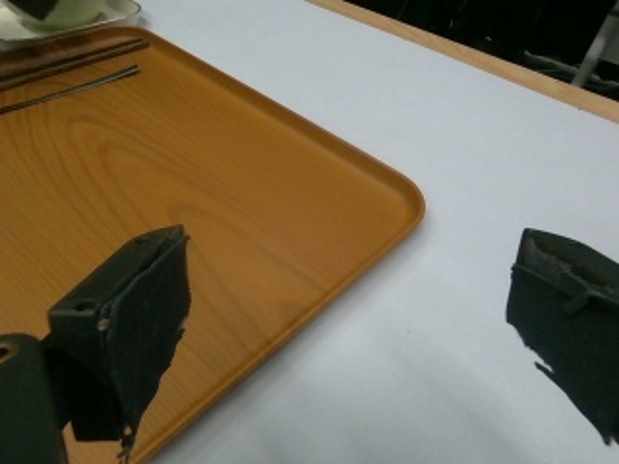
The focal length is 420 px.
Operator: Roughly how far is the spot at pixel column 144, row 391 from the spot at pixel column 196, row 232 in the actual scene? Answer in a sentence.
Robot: The direct distance between the spot at pixel column 144, row 391 and the spot at pixel column 196, row 232 works out to 17.9 centimeters.
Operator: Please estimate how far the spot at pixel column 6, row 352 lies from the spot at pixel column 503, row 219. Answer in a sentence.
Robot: As the crow flies, the spot at pixel column 6, row 352 to the spot at pixel column 503, row 219 is 27.6 centimeters.
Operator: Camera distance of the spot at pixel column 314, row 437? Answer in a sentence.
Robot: The estimated depth of the spot at pixel column 314, row 437 from the camera is 17.4 centimeters.
